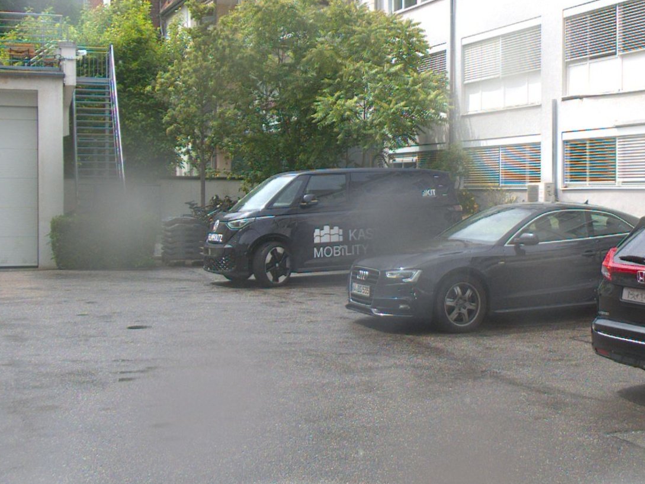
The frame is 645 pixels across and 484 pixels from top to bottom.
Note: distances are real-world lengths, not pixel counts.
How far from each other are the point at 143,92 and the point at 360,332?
75.2 feet

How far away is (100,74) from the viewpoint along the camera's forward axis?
31.9 meters

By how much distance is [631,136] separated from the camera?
74.4 feet

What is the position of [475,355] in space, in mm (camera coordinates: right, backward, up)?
(1483, -9240, -1042)

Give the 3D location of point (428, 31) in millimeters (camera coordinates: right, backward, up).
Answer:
(3538, -31594, 6689)

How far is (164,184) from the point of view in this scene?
32.7 m

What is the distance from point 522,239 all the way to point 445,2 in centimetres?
2100

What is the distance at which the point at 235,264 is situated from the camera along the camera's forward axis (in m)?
15.7

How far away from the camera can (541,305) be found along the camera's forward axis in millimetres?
10893

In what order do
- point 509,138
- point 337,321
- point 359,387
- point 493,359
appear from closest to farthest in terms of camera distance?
point 359,387 → point 493,359 → point 337,321 → point 509,138

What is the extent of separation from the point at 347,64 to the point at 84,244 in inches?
455

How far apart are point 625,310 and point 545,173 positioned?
1930 cm

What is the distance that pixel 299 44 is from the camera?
28.5 meters

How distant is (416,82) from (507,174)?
12.2ft

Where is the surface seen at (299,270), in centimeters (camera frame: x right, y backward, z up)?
(-37, -1605, -45)

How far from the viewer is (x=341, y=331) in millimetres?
10715

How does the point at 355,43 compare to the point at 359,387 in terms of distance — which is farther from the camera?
the point at 355,43

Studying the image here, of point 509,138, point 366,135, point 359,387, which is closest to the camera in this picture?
point 359,387

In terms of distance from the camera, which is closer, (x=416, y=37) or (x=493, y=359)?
(x=493, y=359)

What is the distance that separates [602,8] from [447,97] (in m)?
5.53

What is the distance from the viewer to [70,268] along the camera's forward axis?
62.5 feet

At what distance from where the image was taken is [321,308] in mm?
12643

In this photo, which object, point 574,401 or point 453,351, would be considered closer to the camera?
point 574,401
